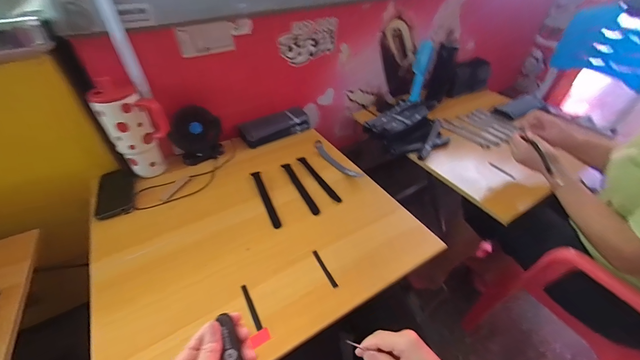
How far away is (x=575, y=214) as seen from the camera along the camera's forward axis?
1.867 ft

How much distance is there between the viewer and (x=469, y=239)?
41.92 inches

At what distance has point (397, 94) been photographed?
3.583 feet

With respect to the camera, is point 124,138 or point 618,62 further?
point 618,62

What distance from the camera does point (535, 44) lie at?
1.472m

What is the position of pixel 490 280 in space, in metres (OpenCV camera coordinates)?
(0.619, 0.367, 1.006)

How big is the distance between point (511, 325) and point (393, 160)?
2.460ft

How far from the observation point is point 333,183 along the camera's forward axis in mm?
678

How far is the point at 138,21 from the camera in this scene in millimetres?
575

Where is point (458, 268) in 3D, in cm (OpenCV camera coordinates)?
(49.0, 31.3, 97.5)

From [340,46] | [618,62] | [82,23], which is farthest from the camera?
[618,62]

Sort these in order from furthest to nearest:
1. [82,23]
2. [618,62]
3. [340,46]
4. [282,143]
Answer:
[618,62] → [340,46] → [282,143] → [82,23]

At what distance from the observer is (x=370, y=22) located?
0.863 meters

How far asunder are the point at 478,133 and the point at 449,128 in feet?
0.370

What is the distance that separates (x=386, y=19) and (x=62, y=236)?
114.2cm

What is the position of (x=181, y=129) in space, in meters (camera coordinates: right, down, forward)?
(-0.353, -0.128, 0.702)

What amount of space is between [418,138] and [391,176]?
0.350m

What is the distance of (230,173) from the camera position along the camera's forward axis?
712 mm

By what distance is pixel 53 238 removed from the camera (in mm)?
748

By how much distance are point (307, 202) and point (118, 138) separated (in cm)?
45.1

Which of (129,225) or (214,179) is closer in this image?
(129,225)

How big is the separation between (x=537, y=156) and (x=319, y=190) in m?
0.494

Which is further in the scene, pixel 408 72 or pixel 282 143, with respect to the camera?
pixel 408 72
